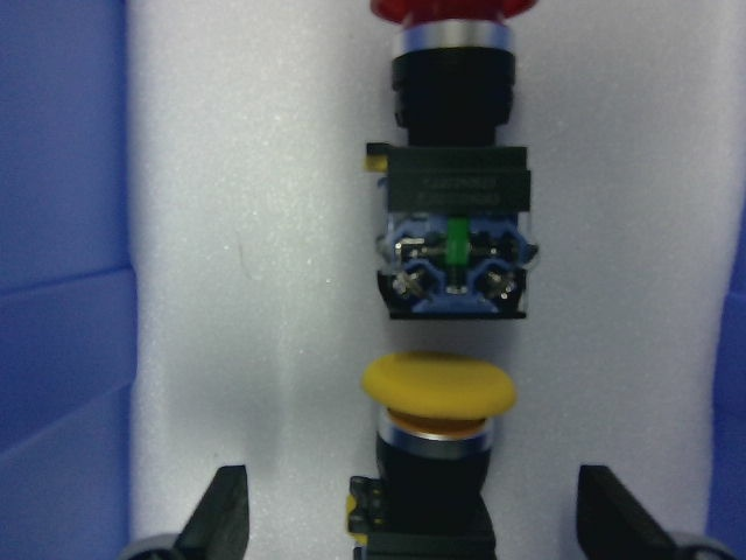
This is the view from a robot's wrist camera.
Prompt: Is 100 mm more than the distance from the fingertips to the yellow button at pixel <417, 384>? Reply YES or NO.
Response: YES

